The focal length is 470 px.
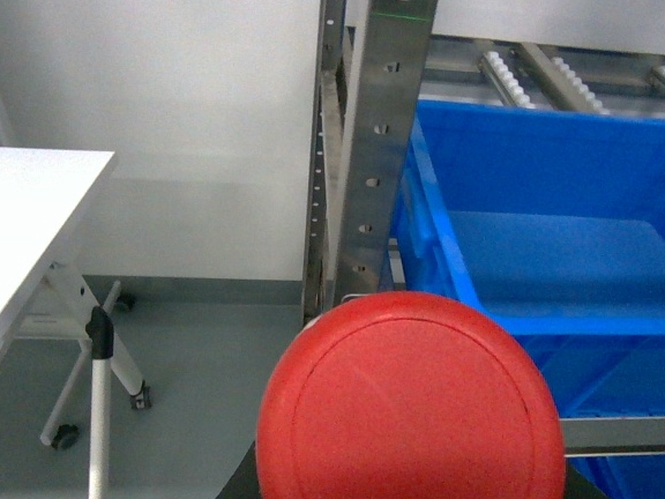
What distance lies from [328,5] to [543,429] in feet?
3.167

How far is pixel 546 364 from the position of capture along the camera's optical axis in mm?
380

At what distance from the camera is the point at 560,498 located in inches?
2.38

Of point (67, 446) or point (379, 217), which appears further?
point (67, 446)

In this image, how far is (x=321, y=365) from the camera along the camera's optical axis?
65mm

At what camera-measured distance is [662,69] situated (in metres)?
1.177

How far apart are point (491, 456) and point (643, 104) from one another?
1508 mm

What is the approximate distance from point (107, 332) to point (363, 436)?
38.30 inches

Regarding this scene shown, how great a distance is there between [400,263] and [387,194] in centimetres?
12.4

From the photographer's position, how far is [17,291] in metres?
0.568

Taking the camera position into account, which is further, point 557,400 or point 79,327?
point 79,327

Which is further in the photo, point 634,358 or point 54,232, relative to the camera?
point 54,232

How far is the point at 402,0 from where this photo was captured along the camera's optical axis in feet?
1.067

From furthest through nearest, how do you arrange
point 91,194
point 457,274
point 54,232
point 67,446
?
point 67,446 → point 91,194 → point 54,232 → point 457,274

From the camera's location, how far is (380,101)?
37.1 centimetres

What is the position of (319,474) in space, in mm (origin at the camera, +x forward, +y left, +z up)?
(62, 2, -31)

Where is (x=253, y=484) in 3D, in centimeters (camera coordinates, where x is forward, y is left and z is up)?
(6.6, 1.1, -3.4)

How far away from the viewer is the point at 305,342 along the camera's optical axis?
0.067 m

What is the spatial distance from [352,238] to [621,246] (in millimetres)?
440

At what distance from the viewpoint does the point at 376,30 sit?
1.109 ft

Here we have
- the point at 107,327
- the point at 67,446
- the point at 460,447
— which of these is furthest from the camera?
the point at 67,446

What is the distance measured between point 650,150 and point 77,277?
0.928m

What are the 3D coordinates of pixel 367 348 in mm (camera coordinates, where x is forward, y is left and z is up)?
(65, -5, -14)
